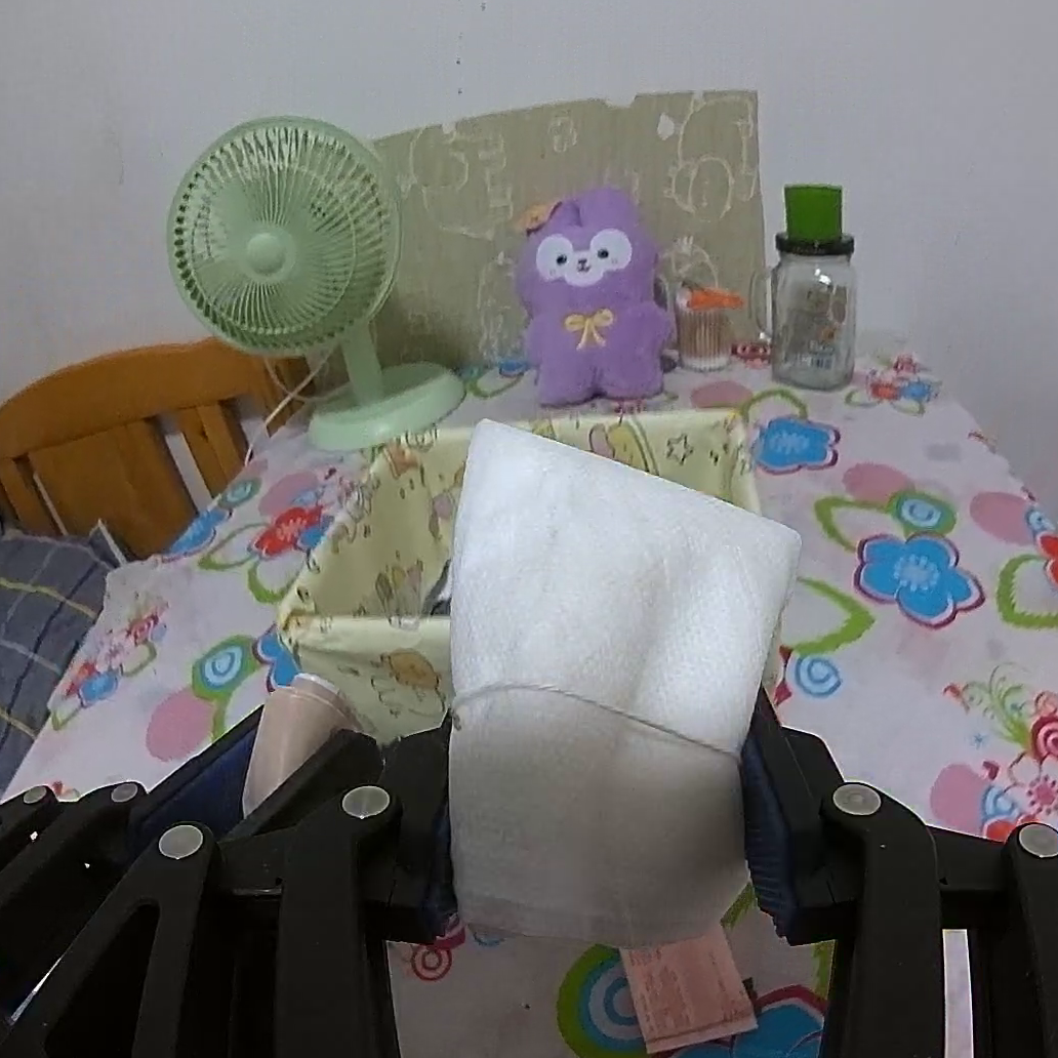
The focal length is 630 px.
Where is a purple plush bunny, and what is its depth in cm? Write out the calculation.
Pixel: (600, 329)
Endpoints: (524, 308), (654, 288)
Size in pixels = √((654 − 524)² + (308 − 288)²) = 132 px
True size ≈ 12.4 cm
Depth = focal length × true size / size in pixels = 630 × 12.4 / 132 = 59.2 cm
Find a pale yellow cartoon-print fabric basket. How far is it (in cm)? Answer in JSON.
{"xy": [377, 565], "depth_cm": 30.4}
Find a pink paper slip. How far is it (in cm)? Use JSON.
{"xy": [691, 995], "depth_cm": 17.5}
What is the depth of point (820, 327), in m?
0.521
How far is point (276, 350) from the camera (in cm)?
49.2
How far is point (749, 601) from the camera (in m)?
0.105
